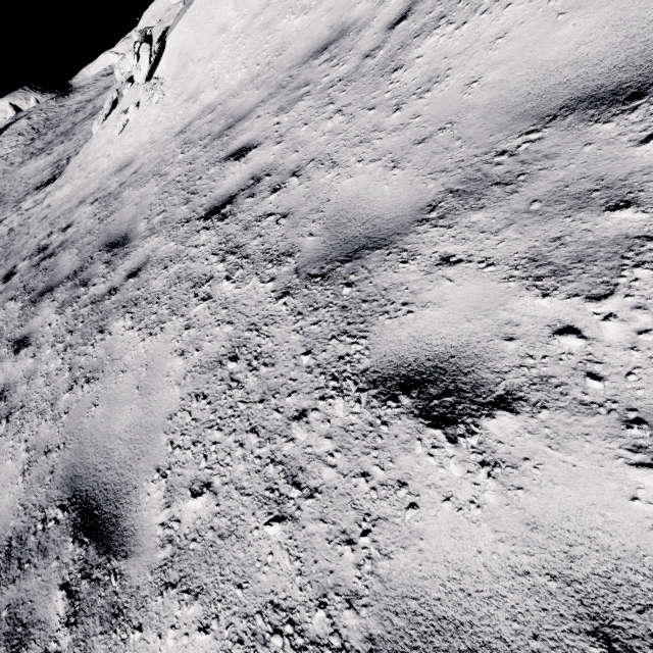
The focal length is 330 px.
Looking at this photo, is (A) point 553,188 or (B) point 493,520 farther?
(A) point 553,188

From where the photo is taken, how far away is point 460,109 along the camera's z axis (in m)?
2.45

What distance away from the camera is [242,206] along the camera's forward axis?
137 inches

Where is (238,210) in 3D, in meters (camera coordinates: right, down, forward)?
(-0.94, -1.24, 3.48)

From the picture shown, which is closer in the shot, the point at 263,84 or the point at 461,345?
the point at 461,345

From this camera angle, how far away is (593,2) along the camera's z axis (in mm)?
2082

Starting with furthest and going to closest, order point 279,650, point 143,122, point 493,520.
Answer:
point 143,122
point 279,650
point 493,520

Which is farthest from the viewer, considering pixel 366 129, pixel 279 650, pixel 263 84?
pixel 263 84

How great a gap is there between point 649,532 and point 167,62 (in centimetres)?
1105

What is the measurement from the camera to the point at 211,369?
7.85ft

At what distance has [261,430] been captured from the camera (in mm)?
1900

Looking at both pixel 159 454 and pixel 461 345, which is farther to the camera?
pixel 159 454

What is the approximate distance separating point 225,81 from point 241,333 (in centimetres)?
637

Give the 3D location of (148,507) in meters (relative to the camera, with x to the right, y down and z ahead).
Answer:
(-1.11, 1.13, 2.04)

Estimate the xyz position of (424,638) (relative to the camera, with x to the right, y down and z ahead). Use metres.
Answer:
(0.34, 1.09, 1.14)

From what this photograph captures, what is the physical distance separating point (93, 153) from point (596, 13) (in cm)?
1407

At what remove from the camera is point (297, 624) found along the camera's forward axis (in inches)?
53.0

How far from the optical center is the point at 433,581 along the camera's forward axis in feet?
3.95

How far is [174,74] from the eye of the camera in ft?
25.1

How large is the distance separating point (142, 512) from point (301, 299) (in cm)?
169

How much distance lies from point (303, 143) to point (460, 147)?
1.85 metres

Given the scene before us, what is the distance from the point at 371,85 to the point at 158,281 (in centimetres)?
306

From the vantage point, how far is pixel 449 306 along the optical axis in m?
1.70
